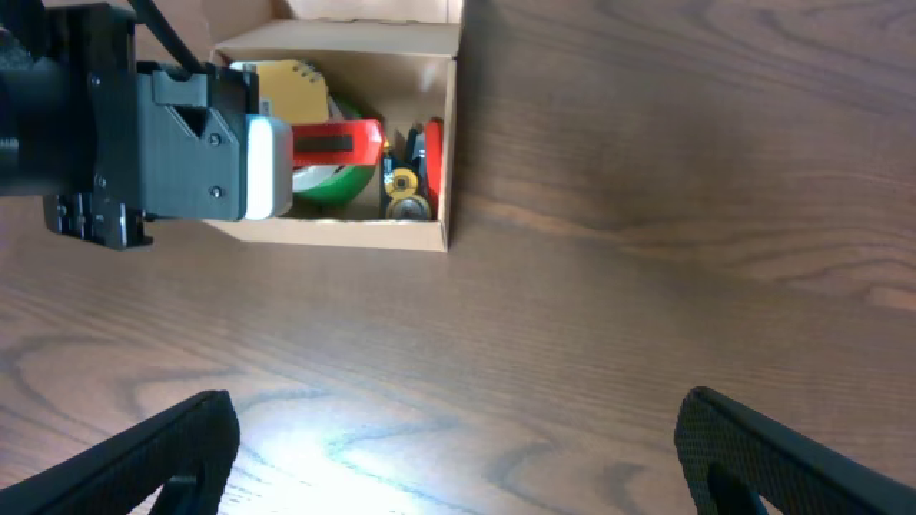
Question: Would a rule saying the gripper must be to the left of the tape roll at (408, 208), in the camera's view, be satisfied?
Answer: No

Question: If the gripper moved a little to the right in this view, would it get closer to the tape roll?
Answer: No

